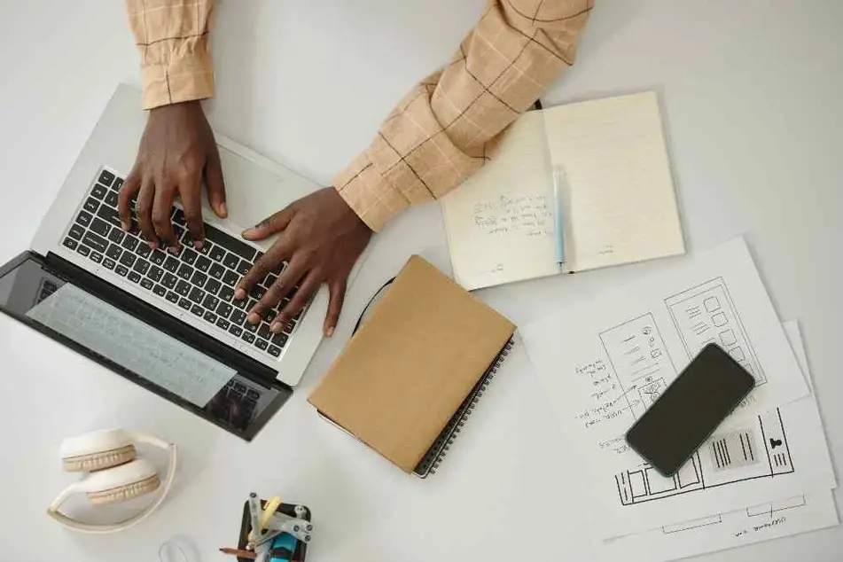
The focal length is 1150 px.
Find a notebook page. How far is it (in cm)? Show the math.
Position in the image: (614, 181)
Edge pixels: (598, 99), (630, 261)
Size in the image = √((630 - 598)² + (261 - 99)²) = 165 px
Physical size ≈ 19.7 cm
Distance from the camera = focal length · physical size / size in the image = 1150 · 19.7 / 165 = 137.3 cm
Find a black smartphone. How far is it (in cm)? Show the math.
Position in the image: (690, 409)
Edge pixels: (644, 457), (735, 362)
Size in the image = √((735 - 644)² + (457 - 362)²) = 132 px
Physical size ≈ 15.6 cm
Distance from the camera = focal length · physical size / size in the image = 1150 · 15.6 / 132 = 135.9 cm
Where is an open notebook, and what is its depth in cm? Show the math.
Position in the image: (589, 191)
Edge pixels: (448, 246), (667, 152)
Size in the image = √((667 - 448)² + (246 - 152)²) = 238 px
Physical size ≈ 28.4 cm
Distance from the camera = focal length · physical size / size in the image = 1150 · 28.4 / 238 = 137.2 cm
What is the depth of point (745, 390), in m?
1.36
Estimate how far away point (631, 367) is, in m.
1.37
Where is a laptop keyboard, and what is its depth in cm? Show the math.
Position in the image: (179, 269)
Edge pixels: (80, 212), (292, 331)
Size in the image = √((292 - 80)² + (331 - 212)²) = 243 px
Physical size ≈ 28.3 cm
Distance from the camera = focal length · physical size / size in the image = 1150 · 28.3 / 243 = 133.9 cm
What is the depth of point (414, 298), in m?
1.35
